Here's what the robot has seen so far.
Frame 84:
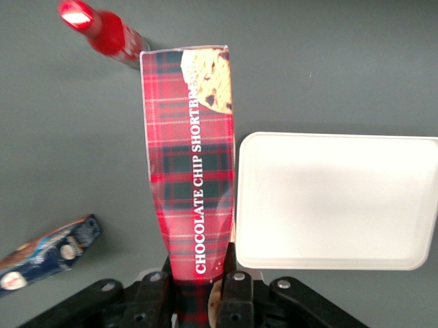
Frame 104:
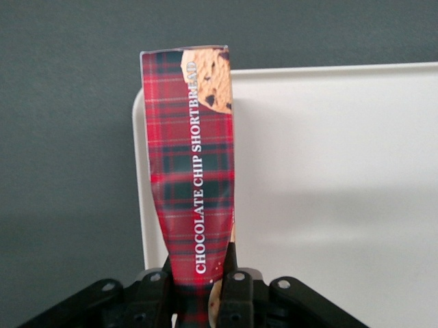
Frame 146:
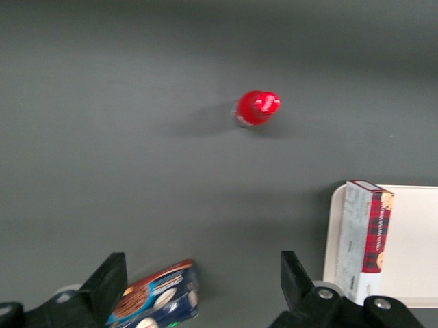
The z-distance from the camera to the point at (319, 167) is fifty-one centimetres.
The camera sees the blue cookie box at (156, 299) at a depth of forty-four centimetres.
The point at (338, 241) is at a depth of fifty-three centimetres.
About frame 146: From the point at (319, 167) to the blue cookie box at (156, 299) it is thirty-eight centimetres.
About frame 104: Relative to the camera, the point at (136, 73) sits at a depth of twenty-two centimetres.
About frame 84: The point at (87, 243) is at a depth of forty-five centimetres.
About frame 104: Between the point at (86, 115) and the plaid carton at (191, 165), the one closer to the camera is the plaid carton at (191, 165).
